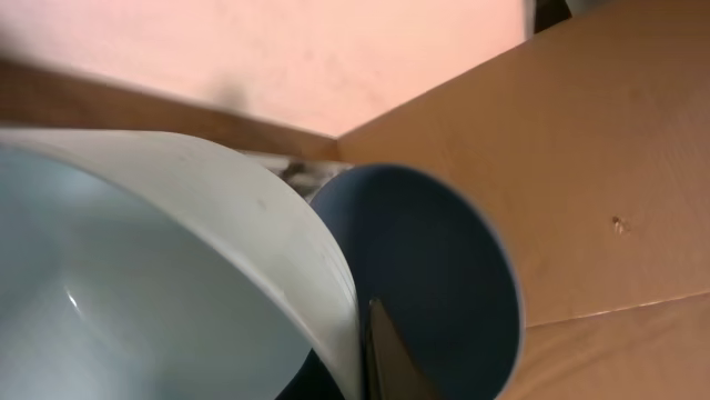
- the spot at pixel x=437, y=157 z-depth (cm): 59.5
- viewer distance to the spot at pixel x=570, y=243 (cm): 51.2
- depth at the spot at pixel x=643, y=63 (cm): 46.5
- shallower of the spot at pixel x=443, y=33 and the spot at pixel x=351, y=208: spot at pixel x=351, y=208
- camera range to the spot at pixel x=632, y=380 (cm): 48.9
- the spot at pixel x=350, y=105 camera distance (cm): 55.5
